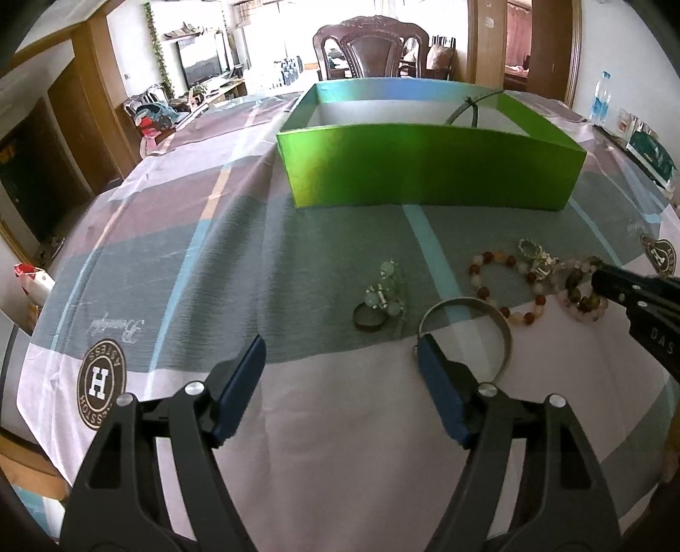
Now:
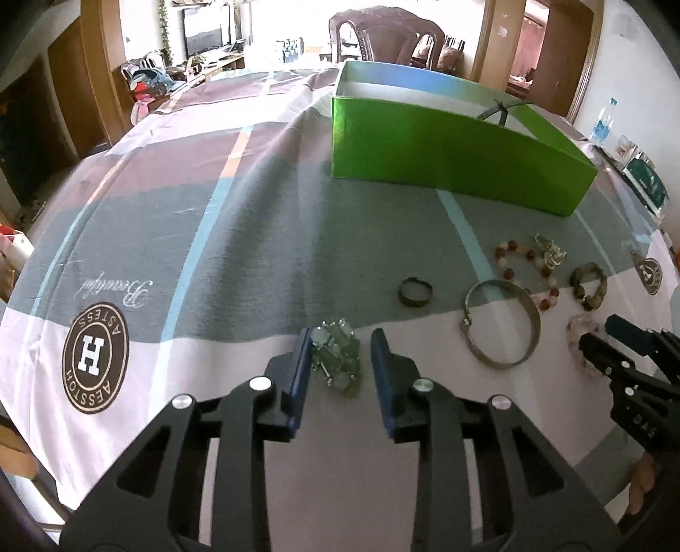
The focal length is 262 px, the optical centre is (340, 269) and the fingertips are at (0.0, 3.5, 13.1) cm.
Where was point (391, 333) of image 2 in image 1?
[335, 362]
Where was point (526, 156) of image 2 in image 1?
[502, 152]
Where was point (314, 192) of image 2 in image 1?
[278, 226]
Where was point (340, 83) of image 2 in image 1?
[300, 112]
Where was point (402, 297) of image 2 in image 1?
[354, 323]
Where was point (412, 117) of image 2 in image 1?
[367, 136]
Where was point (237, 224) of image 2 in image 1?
[205, 267]
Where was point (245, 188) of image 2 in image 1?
[215, 231]
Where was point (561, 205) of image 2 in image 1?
[550, 198]
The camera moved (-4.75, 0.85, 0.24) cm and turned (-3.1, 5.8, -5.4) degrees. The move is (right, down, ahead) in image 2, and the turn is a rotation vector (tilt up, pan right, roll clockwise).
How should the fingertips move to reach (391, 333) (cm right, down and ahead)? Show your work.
In image 1: (335, 362)
Lens distortion: small
With the camera's turn undone = (335, 362) rotated by (3.1, -5.8, 5.4) degrees = (301, 345)
Shift in x = 301 - 391 = -90 px
Pixels from centre = 301 - 340 = -39 px
Depth = (focal length * move right - pixels from centre * move ahead) / shift = (262 * (-4.75) - (-39) * 0.24) / (-90) = (-1244.5 - (-9.36)) / (-90) = -1235.14 / (-90) = 13.7 cm
Right of the camera ~ 2.8 cm
Down from the camera ~ 3.5 cm
Offset = (right, down, depth) - fingertips = (2.8, 3.5, 13.7) - (0.0, 3.5, 13.1) = (2.8, 0.0, 0.6) cm
Is that point where the fingertips would close? maybe
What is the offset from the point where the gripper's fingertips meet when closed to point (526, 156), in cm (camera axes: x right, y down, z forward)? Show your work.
In image 1: (502, 152)
Lens distortion: too large to triangulate
Estimated depth ~ 16.6 cm
Right of the camera ~ 15.9 cm
Down from the camera ~ -9.7 cm
Offset = (right, down, depth) - fingertips = (15.9, -9.7, 16.6) - (0.0, 3.5, 13.1) = (15.9, -13.2, 3.5) cm
Is that point where the fingertips would close? no
